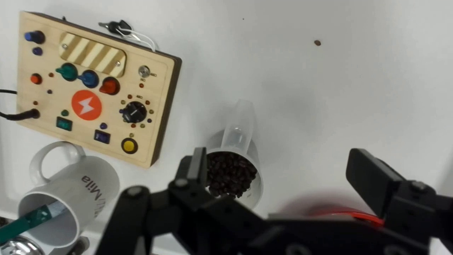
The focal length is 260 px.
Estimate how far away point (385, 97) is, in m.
0.305
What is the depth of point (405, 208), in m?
0.093
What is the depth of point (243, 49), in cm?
31.1
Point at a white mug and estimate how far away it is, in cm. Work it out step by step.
Position in the image: (84, 186)
Edge pixels: (30, 164), (91, 219)
Apparent size = √((91 - 30)² + (219 - 164)²) = 82 px
True size ≈ 10.0 cm
Depth = focal length · true size / apparent size = 260 · 10.0 / 82 = 31.7 cm
